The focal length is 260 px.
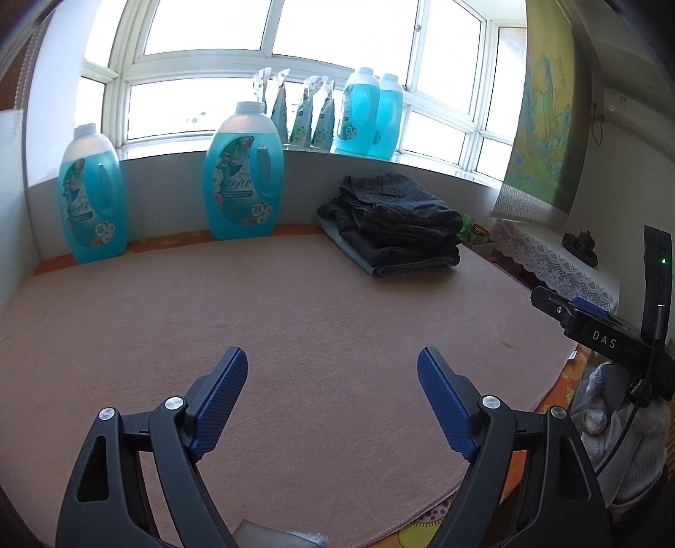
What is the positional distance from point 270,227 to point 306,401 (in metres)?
0.404

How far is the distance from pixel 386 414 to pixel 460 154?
2123 millimetres

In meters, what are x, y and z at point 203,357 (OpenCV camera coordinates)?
(-0.141, 0.084, 0.249)

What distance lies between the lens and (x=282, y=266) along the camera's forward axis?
43.9 centimetres

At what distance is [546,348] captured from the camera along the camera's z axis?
13.53 inches

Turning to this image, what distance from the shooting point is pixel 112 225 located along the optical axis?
367 millimetres

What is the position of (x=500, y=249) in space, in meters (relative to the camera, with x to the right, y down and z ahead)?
(0.779, -0.142, 1.024)

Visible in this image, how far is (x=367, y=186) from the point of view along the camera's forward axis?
56.4cm

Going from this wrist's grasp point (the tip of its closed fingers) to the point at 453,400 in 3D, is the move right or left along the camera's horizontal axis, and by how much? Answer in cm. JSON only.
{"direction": "right", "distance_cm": 4.2}

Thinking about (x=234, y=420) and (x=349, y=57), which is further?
(x=349, y=57)

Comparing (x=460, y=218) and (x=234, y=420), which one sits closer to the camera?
(x=234, y=420)

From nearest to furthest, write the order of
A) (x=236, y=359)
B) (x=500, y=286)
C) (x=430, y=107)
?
(x=236, y=359) → (x=500, y=286) → (x=430, y=107)

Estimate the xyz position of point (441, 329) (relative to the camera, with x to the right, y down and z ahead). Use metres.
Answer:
(0.162, 0.072, 0.358)

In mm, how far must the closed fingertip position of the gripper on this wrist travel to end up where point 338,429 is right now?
126

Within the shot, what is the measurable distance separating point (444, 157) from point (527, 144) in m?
0.989

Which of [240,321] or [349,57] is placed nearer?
[240,321]

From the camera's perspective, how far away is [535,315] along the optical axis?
0.437m

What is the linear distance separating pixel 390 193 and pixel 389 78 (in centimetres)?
42.2

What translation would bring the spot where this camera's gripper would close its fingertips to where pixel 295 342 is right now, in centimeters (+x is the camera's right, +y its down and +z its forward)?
(-4.3, 3.8, 16.5)

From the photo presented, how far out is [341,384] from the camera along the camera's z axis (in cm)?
25.3

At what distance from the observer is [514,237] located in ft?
3.089

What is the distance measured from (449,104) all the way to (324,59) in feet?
3.192

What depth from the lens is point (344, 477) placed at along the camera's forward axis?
16.7 centimetres

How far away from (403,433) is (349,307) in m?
0.198

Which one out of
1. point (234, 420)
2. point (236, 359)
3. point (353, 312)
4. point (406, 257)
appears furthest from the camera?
point (406, 257)

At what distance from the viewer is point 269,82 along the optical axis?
534 mm

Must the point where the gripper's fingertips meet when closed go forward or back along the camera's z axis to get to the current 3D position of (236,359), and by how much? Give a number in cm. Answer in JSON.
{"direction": "back", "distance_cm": 3.0}
